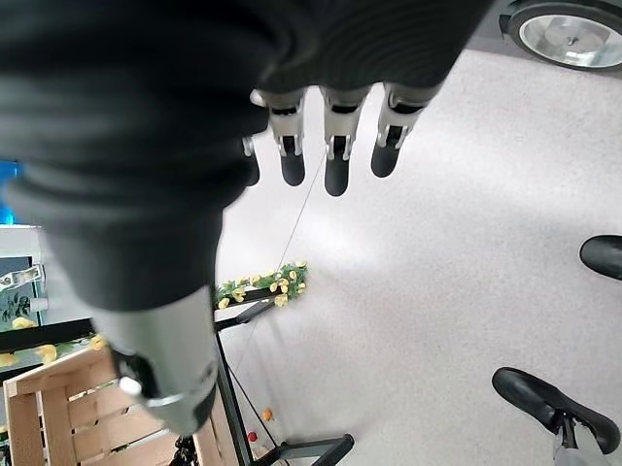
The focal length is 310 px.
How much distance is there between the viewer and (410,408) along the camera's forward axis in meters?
0.686

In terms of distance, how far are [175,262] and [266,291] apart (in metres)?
0.804

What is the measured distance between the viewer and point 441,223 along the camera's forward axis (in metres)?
0.659

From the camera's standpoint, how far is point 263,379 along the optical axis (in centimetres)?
100.5

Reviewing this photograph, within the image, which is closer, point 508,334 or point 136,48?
point 136,48

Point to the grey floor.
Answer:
(437, 292)

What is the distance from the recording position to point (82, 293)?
6.4 centimetres

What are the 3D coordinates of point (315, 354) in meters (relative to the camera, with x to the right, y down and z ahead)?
(0.053, 0.302, 0.867)

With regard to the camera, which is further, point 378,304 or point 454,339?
point 378,304

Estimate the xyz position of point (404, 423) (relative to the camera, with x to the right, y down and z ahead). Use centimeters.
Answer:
(24.4, 39.6, 69.4)

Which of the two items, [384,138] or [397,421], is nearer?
[384,138]

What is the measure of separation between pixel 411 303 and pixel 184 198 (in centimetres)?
71.0

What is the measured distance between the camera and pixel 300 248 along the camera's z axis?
924mm

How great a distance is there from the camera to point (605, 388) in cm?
48.4

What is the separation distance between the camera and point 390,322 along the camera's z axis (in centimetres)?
72.5

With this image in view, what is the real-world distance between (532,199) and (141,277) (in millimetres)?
687

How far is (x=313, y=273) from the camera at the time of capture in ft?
2.908

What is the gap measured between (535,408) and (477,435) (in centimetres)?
13.6
